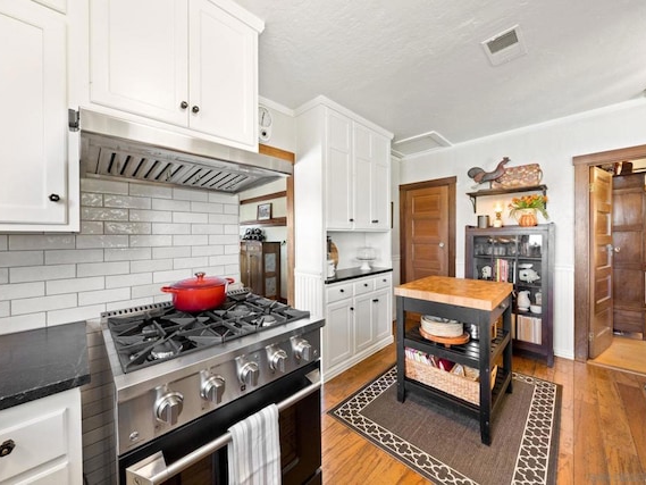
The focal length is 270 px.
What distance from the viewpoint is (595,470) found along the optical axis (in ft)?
5.07

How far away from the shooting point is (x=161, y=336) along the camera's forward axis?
3.30ft

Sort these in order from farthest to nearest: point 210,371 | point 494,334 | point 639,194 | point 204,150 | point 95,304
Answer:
1. point 639,194
2. point 494,334
3. point 95,304
4. point 204,150
5. point 210,371

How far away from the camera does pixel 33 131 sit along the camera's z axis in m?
0.87

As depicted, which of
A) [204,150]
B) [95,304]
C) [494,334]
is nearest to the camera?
[204,150]

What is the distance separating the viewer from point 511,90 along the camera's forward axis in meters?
2.39

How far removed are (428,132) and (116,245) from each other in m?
3.26

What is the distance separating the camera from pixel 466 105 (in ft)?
8.61

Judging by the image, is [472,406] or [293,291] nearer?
[472,406]

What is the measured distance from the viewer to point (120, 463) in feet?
2.24

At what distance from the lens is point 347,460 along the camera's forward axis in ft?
5.20

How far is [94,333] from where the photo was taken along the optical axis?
1.22 metres

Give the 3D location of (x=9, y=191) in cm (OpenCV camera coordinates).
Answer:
(-103, -17, 84)

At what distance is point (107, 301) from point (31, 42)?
104cm

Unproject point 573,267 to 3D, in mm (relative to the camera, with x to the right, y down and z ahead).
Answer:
(2561, 257, 2913)

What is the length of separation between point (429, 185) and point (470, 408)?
9.32 feet

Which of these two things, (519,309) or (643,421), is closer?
(643,421)

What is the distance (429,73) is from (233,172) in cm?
177

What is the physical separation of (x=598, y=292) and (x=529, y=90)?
219 centimetres

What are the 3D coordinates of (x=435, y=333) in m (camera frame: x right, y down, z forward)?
(0.76, 0.62, 1.90)

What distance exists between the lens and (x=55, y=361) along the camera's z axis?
82 cm

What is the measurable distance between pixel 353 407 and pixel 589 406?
69.1 inches

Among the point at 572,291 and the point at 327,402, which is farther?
the point at 572,291
